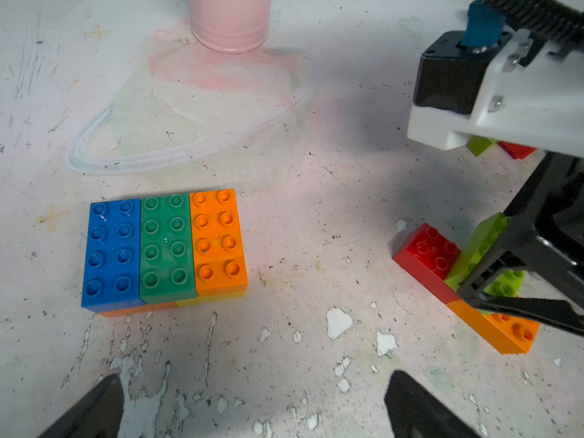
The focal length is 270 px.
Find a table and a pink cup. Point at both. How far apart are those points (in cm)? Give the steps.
Table: pixel (1, 108), depth ~ 25.5 cm
Pink cup: pixel (228, 2), depth ~ 26.6 cm
Gap in the image plane ~ 23.4 cm
Depth gap = 26.6 - 25.5 = 1.1 cm
Distance = sqrt(gap in the image plane**2 + depth gap**2) = sqrt(23.4**2 + 1.1**2) = 23.4 cm
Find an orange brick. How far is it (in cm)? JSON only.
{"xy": [504, 334], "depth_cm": 17.6}
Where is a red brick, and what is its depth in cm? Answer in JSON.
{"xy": [426, 255], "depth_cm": 20.0}
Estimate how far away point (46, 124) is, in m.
0.251
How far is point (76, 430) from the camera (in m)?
0.068
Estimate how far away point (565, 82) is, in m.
0.099
